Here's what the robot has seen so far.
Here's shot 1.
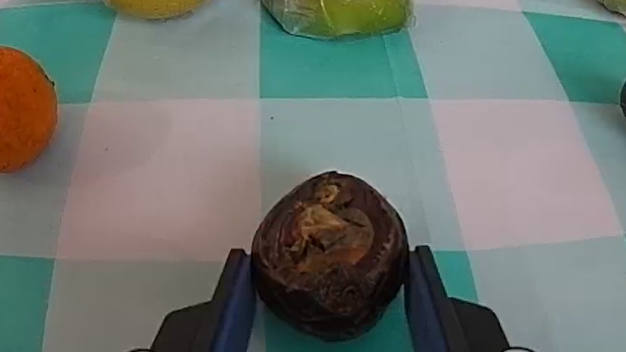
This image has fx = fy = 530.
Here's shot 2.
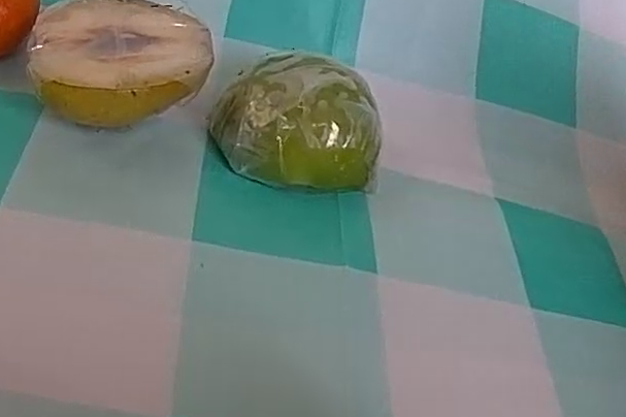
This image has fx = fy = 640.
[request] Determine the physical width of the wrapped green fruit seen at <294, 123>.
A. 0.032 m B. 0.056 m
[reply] B
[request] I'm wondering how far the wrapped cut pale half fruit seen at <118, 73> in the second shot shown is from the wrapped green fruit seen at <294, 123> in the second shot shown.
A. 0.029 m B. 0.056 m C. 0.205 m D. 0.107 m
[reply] B
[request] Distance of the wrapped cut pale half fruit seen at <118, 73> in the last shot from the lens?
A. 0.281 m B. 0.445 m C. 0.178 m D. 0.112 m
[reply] C
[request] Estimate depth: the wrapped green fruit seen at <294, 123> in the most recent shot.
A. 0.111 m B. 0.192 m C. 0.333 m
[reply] B
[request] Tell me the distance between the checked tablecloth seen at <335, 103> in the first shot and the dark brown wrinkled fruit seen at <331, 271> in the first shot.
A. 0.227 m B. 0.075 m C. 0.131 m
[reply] B
